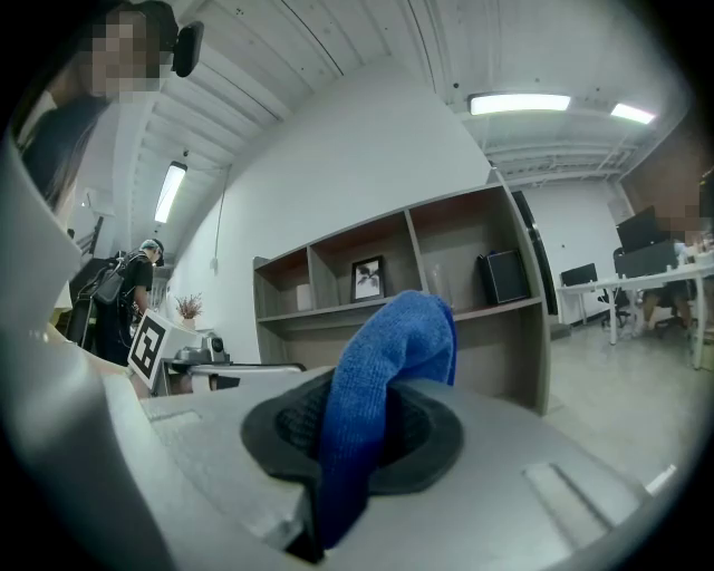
If I'm looking through this camera, how far away is the cloth at (392, 346)?
80 millimetres
From the camera's point of view, is point (365, 139) or point (234, 315) farther away?
point (234, 315)
am i right that point (370, 309) is further from camera than point (383, 393)
yes
What is the Euclidean distance between point (286, 390) and the cloth at (392, 346)?
55 millimetres
Please report the distance between the lens and point (311, 347).
643 millimetres
Who's farther from the camera here, point (286, 390) or point (486, 195)?
point (486, 195)
From point (234, 315), how far is point (370, 309)?
1041 millimetres
